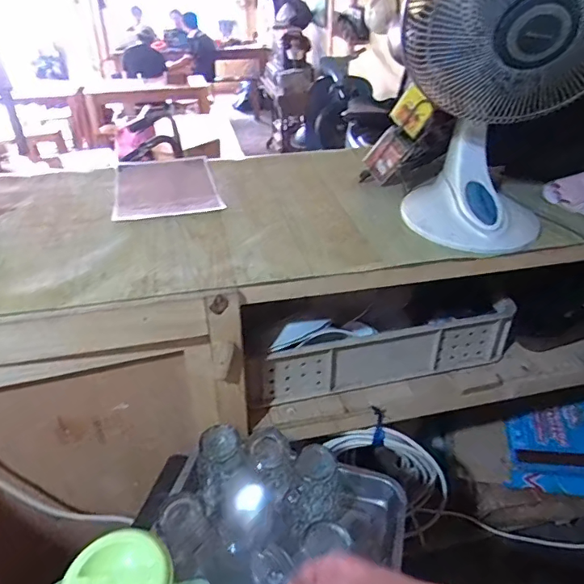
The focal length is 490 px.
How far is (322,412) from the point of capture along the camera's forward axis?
3.351 feet

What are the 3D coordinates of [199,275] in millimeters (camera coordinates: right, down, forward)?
(-151, -29, 797)

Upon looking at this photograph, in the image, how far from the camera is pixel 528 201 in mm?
1034

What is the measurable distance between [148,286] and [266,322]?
1.080 ft

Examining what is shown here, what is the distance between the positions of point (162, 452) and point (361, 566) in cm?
63.4

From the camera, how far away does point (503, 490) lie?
1.45 m

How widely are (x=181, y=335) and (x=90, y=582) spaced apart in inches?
14.10

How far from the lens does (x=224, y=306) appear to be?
78.2 centimetres

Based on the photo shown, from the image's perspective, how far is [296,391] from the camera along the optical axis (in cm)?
101.9

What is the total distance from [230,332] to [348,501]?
1.078 ft

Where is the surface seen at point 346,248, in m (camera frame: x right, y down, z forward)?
(0.099, -0.080, 0.878)

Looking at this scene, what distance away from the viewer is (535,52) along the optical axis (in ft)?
2.29

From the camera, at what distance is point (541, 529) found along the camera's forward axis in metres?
1.45

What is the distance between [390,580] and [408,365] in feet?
2.20

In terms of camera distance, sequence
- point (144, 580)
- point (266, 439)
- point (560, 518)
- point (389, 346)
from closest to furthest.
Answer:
point (144, 580), point (266, 439), point (389, 346), point (560, 518)

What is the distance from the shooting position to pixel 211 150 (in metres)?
2.66

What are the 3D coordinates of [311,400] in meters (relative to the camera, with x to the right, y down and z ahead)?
(0.039, 0.217, 1.015)

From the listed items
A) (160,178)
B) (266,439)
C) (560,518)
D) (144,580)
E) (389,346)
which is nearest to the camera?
(144,580)

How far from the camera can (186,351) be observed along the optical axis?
843 mm

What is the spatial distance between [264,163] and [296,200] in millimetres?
245

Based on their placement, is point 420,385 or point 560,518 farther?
point 560,518

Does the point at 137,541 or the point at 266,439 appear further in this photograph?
the point at 266,439
